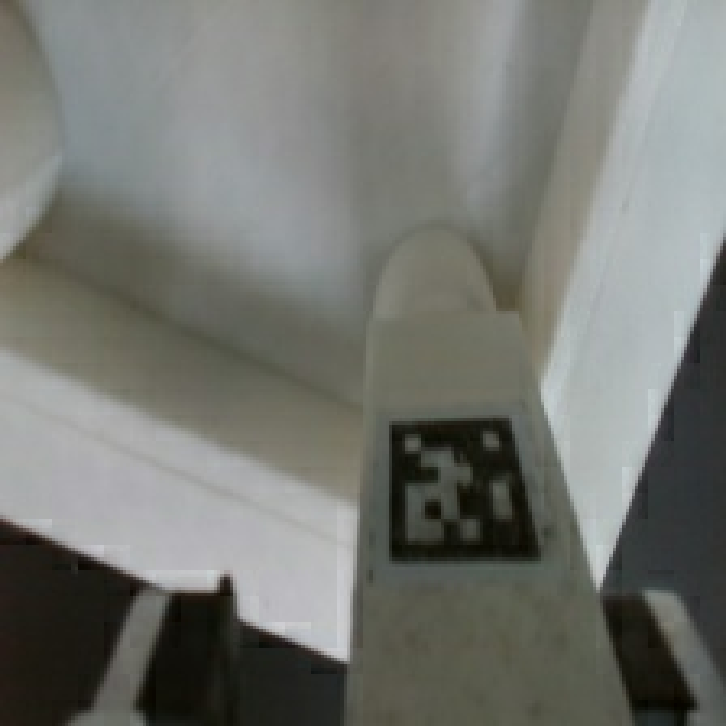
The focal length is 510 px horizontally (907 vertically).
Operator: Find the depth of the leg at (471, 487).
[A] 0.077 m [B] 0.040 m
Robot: [A]
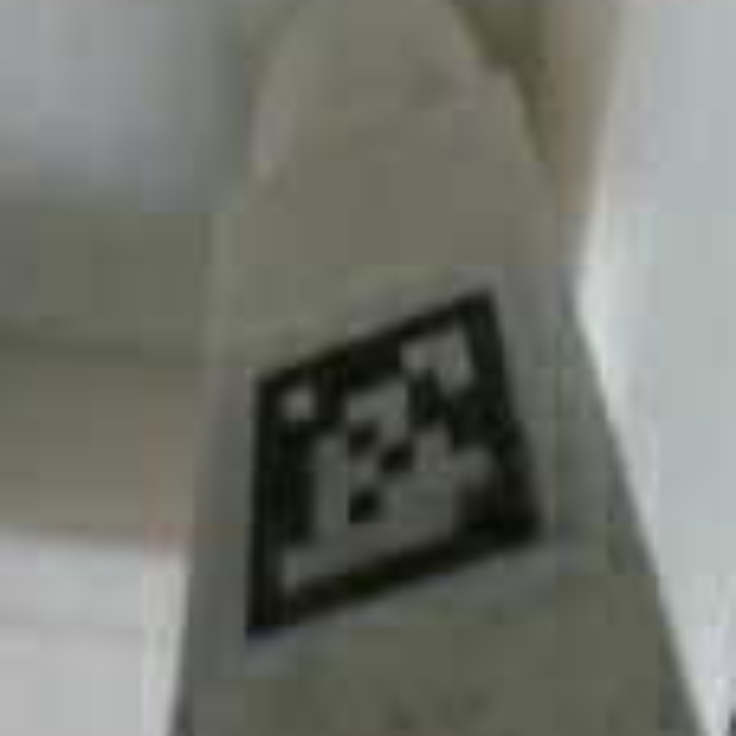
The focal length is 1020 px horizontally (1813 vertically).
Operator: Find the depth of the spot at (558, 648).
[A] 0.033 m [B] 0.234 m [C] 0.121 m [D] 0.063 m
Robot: [D]
